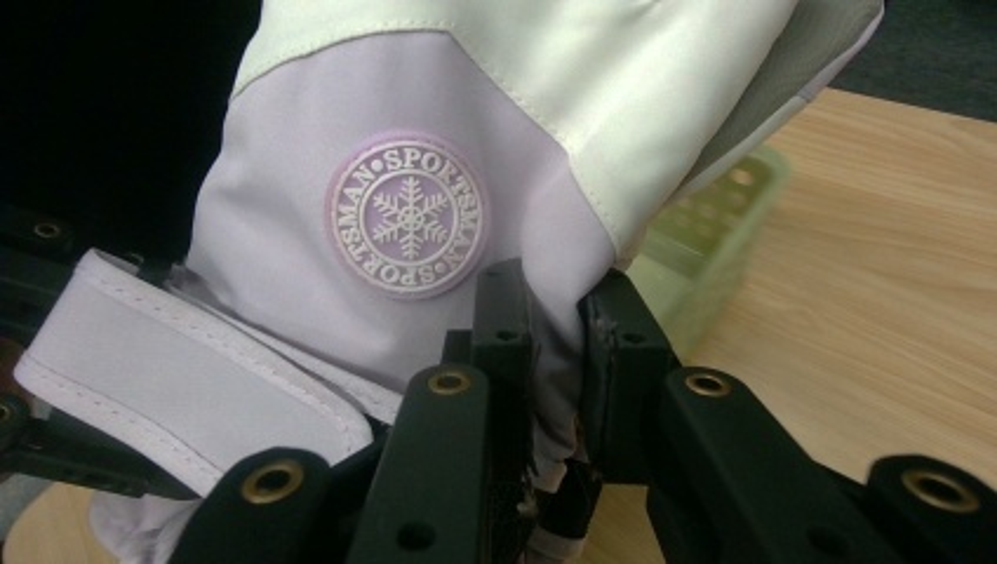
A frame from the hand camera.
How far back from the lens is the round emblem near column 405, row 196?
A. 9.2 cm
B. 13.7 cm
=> A.
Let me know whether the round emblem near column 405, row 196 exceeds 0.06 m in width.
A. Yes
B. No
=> B.
